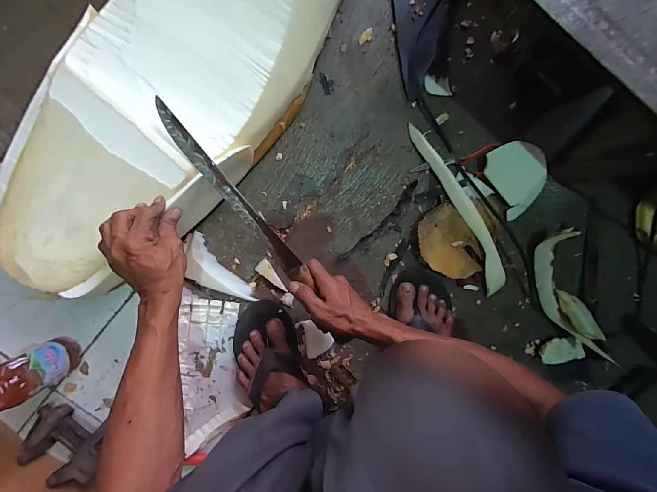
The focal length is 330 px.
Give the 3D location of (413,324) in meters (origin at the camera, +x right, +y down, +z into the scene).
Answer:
(0.146, 0.135, 0.567)

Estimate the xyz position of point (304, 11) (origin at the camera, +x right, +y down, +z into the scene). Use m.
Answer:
(-0.033, -0.320, 0.450)

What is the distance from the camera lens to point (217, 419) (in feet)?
1.952

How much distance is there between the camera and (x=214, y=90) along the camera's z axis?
1.510 ft

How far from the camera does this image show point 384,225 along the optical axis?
0.591m

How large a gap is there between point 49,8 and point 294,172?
0.471 meters

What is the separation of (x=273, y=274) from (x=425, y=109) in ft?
1.282

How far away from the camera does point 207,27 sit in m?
0.446

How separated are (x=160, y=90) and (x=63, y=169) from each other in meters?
0.173

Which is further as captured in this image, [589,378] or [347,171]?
[589,378]

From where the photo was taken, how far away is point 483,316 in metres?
0.622

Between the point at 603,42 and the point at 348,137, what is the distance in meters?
0.342

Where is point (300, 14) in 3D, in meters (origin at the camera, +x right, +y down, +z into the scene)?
(-0.038, -0.315, 0.446)

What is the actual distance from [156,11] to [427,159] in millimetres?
451

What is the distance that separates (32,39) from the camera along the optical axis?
545 mm

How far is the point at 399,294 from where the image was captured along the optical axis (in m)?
0.587

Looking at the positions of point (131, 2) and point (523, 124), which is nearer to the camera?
point (131, 2)

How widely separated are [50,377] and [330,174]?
54.7 cm

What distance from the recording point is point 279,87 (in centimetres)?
47.9

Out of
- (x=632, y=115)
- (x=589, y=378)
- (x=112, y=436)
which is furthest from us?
(x=589, y=378)

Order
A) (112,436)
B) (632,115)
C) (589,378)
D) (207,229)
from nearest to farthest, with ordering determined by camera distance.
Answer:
(112,436), (632,115), (207,229), (589,378)

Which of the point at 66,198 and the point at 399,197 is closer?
the point at 66,198

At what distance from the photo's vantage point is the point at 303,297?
1.553 ft
